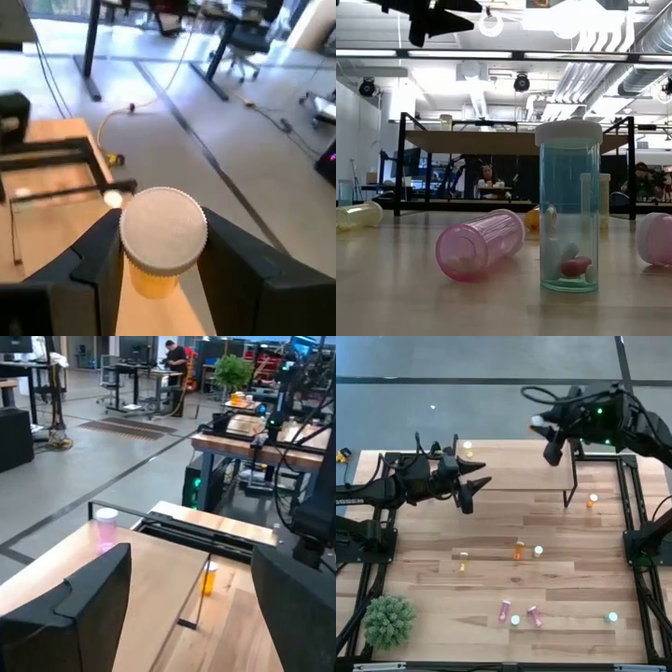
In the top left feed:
object width the white cap seen at <161, 229>	2.5 centimetres.
estimated depth of the white cap seen at <161, 229>	8.7 centimetres.
